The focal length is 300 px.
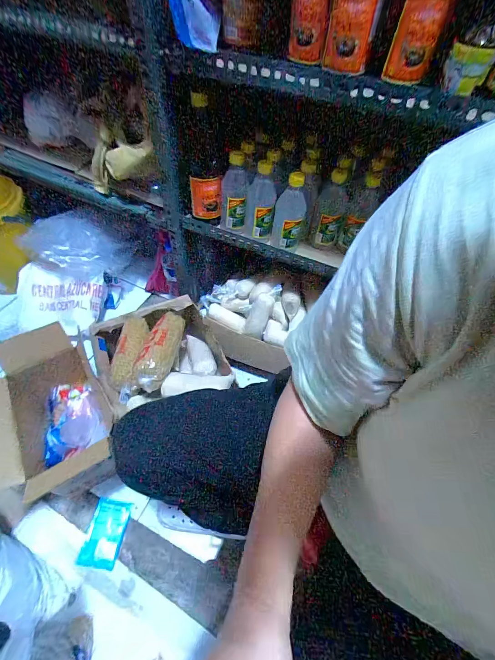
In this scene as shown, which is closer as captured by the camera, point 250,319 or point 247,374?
point 250,319

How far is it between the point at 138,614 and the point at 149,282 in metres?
0.92

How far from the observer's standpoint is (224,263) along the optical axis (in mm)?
804

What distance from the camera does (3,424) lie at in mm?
624

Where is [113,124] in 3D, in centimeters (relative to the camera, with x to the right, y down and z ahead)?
(-28.8, -44.3, 64.2)

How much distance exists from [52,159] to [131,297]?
459mm

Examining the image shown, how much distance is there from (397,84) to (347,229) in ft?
0.91

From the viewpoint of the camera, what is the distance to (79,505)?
69.9cm

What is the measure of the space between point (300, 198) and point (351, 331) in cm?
48.0

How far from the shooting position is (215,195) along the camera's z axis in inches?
25.63

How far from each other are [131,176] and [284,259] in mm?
426

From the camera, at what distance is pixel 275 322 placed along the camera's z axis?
2.642ft

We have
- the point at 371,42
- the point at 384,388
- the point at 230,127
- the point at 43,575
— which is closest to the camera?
the point at 384,388

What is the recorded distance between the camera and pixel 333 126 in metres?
0.49

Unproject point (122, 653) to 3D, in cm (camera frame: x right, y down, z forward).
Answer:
(-24.1, 62.1, 57.0)

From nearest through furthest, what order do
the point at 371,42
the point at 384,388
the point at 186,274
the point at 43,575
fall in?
1. the point at 384,388
2. the point at 371,42
3. the point at 43,575
4. the point at 186,274

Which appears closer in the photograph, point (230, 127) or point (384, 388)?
point (384, 388)

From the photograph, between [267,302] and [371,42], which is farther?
[267,302]

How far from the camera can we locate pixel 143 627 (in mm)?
595

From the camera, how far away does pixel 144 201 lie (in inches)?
30.64

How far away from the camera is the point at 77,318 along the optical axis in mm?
939

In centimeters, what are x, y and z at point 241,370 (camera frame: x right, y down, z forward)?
(-1.8, 12.8, 94.3)

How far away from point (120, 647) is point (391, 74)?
3.451 feet
